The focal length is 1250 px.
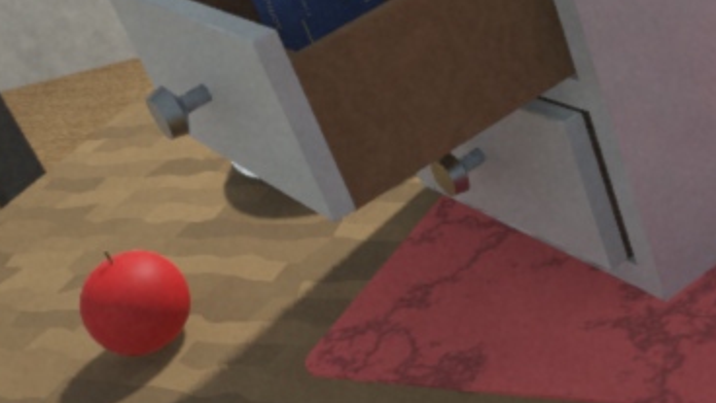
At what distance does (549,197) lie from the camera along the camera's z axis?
68.5cm

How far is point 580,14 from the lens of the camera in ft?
1.91

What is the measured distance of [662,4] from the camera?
603 millimetres

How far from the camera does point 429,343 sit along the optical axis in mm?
708

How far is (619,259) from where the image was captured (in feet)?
2.19

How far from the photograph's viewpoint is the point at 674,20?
0.61m

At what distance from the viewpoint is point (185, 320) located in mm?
816
